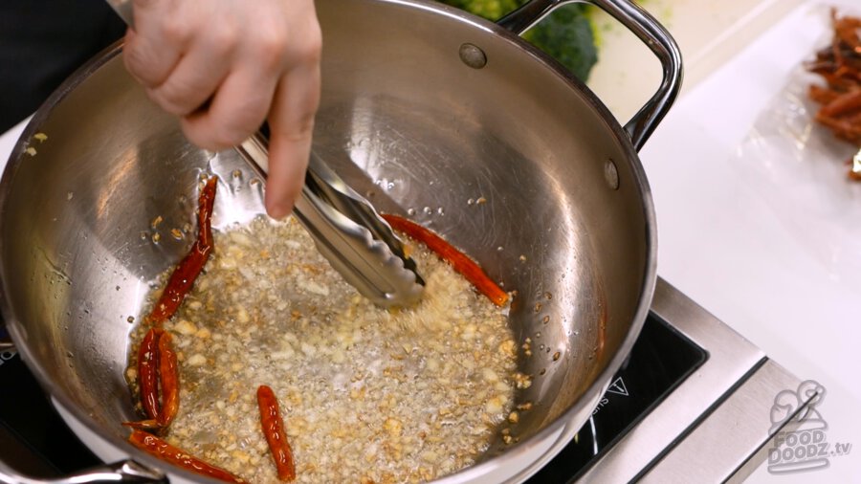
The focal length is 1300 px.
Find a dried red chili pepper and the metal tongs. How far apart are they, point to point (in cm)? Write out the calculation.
Dried red chili pepper: pixel (189, 260), depth ≈ 68.2 cm
Metal tongs: pixel (347, 231), depth ≈ 62.3 cm
Difference across the image ≈ 8.8 cm
Depth difference = 68.2 − 62.3 = 5.9 cm
Distance = √(difference across the image² + depth difference²) = √(8.8² + 5.9²) = 10.6 cm
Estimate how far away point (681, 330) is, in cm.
64.7
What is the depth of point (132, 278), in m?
0.675
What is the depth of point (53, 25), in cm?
70.9
